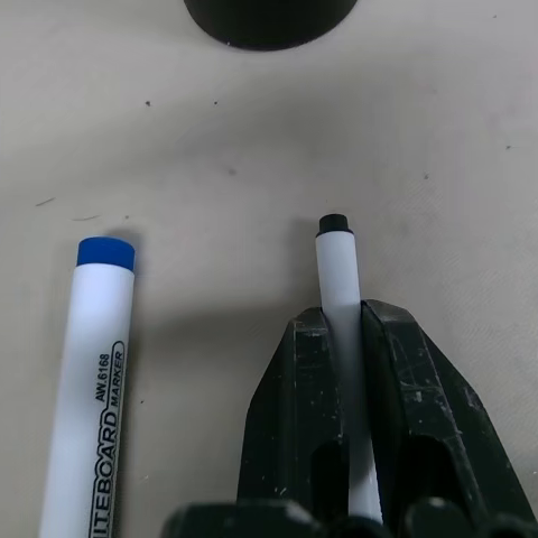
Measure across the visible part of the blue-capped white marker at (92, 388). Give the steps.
Actual span ≈ 1.4 cm
Edges: (58, 386), (124, 391)
Span in pixels = √((124 - 58)² + (391 - 386)²) = 66 px
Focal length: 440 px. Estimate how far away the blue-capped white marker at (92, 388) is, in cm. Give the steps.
Depth = focal length · actual span / span in pixels = 440 · 1.4 / 66 = 9.3 cm
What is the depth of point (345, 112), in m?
0.129
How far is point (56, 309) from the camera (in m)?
0.115
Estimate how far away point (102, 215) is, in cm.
12.2
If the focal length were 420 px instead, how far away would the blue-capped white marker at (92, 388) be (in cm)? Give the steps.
Depth = focal length · actual span / span in pixels = 420 · 1.4 / 66 = 8.9 cm
